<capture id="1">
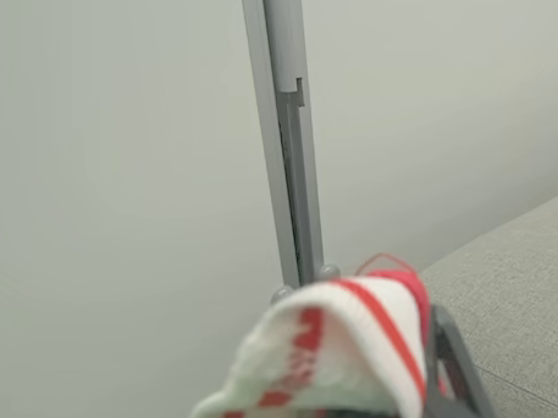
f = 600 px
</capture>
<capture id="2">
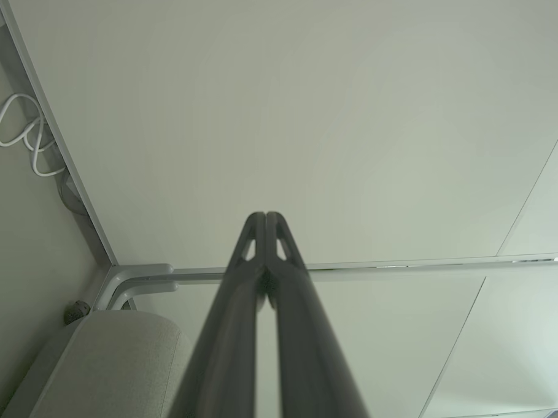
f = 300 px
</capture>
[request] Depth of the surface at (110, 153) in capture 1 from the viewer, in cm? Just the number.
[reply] 63.1
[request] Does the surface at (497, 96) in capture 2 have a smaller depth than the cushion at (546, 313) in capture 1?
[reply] No
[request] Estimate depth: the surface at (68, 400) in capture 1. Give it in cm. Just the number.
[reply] 65.8
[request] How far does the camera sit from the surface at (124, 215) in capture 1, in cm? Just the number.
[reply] 65.5
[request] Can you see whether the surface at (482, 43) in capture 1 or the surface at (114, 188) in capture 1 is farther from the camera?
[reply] surface at (482, 43) in capture 1
